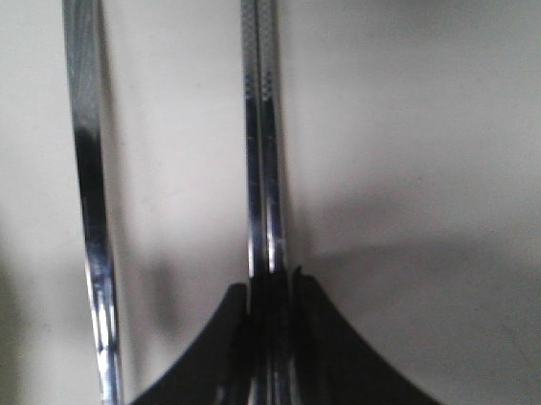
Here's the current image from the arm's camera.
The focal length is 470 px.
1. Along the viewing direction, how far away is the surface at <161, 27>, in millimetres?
123 mm
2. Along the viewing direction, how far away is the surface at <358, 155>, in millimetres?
123 mm
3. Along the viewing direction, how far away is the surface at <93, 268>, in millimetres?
129 mm
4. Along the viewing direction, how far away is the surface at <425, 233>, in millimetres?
123 mm
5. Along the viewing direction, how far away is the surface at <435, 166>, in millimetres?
121 mm
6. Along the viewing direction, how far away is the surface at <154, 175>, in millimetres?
128 mm
